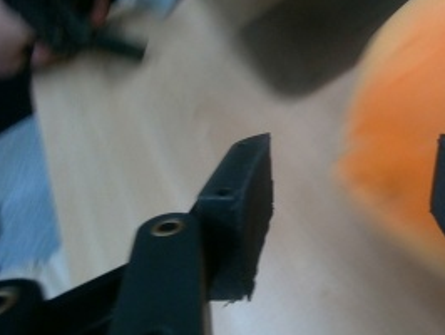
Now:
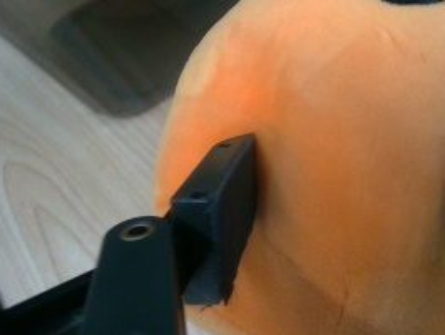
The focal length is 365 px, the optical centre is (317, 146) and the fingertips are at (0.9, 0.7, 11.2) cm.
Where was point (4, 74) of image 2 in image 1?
[206, 66]
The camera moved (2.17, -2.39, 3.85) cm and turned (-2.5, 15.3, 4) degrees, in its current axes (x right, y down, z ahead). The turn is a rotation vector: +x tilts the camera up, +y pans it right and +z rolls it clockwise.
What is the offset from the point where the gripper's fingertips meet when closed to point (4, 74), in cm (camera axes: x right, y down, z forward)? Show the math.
In image 1: (206, 66)
Lens distortion: small
With the camera's turn undone = (206, 66) rotated by (2.5, -15.3, -4) degrees = (78, 50)
Parallax in x = 78 - 4 = 74 px
Pixels from centre = 78 - 317 = -239 px
Depth = (focal length * move right - pixels from centre * move ahead) / parallax = (365 * 2.17 - (-239) * 3.85) / 74 = (792.05 - (-920.15)) / 74 = 1712.2 / 74 = 23.1 cm
Right of the camera ≈ -20.0 cm
Down from the camera ≈ -4.6 cm
From the fingertips = (right, down, depth) - fingertips = (-20.0, -4.6, 23.1) - (0.9, 0.7, 11.2) = (-20.9, -5.3, 11.9) cm
Would closing now pinch that exact spot? no
